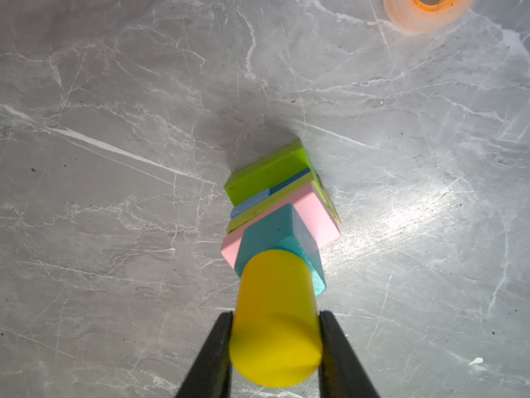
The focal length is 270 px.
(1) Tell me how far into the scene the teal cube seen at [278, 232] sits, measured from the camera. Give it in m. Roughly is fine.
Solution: 0.11 meters
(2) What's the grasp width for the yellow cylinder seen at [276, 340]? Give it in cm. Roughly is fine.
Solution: 3 centimeters
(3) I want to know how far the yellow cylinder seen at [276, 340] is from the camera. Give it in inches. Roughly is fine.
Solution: 3 inches
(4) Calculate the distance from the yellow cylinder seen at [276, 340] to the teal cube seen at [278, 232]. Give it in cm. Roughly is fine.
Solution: 4 centimeters
